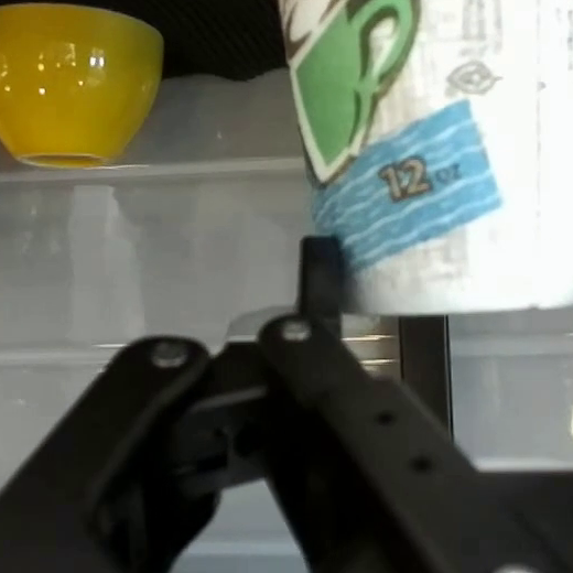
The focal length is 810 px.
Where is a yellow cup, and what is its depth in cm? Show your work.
Position in the image: (67, 78)
Edges: (24, 162), (42, 3)
Size in the image = sqrt((42 - 24)**2 + (162 - 3)**2) = 160 px
True size ~ 7.3 cm
Depth = focal length * true size / size in the image = 810 * 7.3 / 160 = 37.0 cm
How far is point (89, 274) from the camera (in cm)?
45.7
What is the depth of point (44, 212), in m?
0.463
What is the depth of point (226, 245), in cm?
44.9
